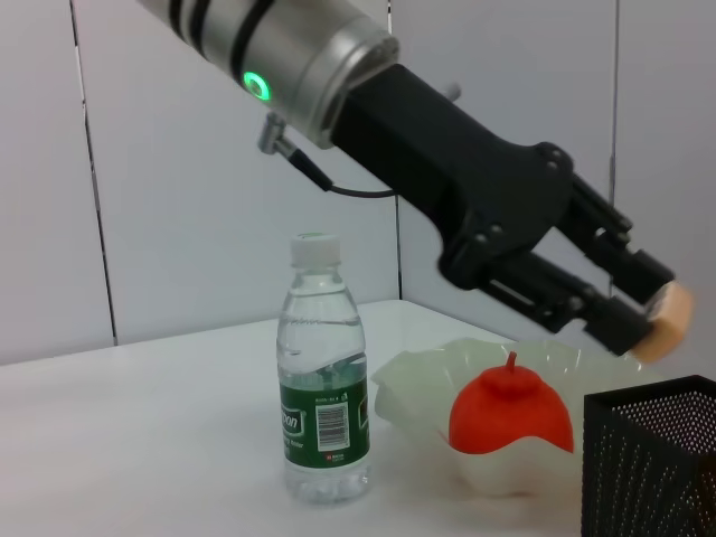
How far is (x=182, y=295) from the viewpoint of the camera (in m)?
0.881

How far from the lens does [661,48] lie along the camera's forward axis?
1.847 feet

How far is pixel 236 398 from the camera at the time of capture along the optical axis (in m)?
0.651

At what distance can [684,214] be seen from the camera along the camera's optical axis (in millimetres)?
566

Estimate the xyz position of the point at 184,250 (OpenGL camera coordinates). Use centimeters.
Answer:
(-23.3, 2.6, -87.2)

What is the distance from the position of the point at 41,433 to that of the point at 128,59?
17.43 inches

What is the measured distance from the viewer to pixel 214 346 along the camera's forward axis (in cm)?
82.4

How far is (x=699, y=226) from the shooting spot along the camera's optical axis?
0.555m

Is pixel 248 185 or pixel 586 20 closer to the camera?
pixel 586 20

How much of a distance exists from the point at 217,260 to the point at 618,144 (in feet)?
1.688

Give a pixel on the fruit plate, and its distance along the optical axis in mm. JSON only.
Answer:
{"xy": [436, 375], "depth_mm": 574}

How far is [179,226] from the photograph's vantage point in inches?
34.04

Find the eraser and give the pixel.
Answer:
(659, 329)

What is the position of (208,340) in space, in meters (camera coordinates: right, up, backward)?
(-0.196, -0.088, -0.846)

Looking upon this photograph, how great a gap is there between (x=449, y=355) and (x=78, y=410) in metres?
0.350

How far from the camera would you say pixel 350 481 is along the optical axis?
45.4 centimetres

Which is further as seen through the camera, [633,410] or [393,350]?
[393,350]

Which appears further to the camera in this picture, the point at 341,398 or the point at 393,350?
the point at 393,350

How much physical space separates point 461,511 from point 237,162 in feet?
1.892
